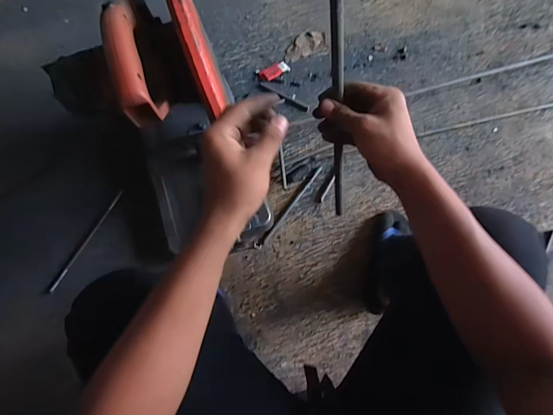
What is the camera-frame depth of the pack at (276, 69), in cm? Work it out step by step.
Edge pixels: (260, 78), (287, 64)
Actual span across the line of sight ≈ 9.0 cm
Span in the image = √((287 - 260)² + (78 - 64)²) = 30 px
Focal length ≈ 320 px
Distance = focal length · actual span / span in the image = 320 · 9.0 / 30 = 96.0 cm
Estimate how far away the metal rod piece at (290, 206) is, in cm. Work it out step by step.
Edge pixels: (321, 166), (260, 246)
Actual span across the line of sight ≈ 27.0 cm
Span in the image = √((321 - 260)² + (246 - 166)²) = 101 px
Distance = focal length · actual span / span in the image = 320 · 27.0 / 101 = 85.5 cm
